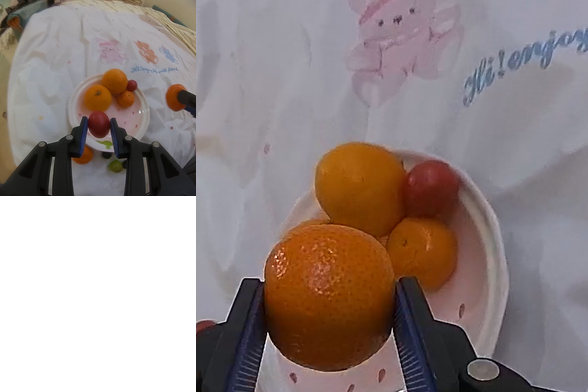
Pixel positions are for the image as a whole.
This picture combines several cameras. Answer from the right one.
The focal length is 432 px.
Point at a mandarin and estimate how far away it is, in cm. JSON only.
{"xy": [327, 293], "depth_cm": 10.5}
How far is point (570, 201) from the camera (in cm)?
19.2
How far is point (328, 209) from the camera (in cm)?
26.3
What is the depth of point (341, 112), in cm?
34.7
